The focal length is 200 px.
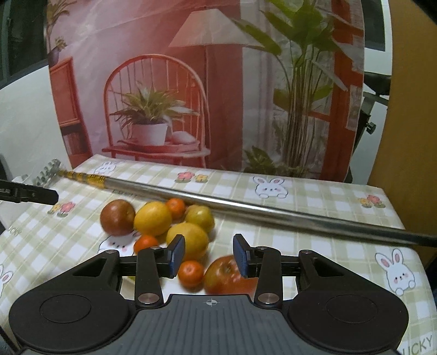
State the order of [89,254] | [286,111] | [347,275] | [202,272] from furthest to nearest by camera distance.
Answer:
[286,111] → [89,254] → [202,272] → [347,275]

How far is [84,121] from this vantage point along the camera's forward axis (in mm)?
730

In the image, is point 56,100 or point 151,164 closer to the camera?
point 151,164

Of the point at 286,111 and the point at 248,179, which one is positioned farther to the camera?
the point at 286,111

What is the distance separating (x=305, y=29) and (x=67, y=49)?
2.922 feet

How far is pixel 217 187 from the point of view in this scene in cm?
45.1

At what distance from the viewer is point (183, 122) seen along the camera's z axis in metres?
0.665

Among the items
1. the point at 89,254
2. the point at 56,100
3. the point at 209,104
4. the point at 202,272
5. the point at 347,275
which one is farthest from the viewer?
the point at 56,100

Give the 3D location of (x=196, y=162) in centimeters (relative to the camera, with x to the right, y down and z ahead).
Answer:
(-4.9, -10.8, 74.2)

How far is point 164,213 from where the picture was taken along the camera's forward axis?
12.61 inches

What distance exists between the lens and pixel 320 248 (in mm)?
288

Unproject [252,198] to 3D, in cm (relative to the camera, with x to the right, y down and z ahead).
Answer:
(8.7, 1.4, 41.3)

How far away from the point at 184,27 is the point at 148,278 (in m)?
0.667

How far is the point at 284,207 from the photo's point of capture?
1.254 feet

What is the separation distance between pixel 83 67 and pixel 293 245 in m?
0.903

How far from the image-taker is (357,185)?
0.432m

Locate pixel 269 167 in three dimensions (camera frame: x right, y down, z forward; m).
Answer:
(0.207, -0.081, 0.687)

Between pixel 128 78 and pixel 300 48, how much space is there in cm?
57.0

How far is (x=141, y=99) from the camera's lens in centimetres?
64.1

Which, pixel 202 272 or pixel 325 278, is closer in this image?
pixel 325 278

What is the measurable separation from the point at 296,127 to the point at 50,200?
2.106 feet

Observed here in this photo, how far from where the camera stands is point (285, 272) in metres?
0.087

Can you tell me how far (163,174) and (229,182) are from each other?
170 mm
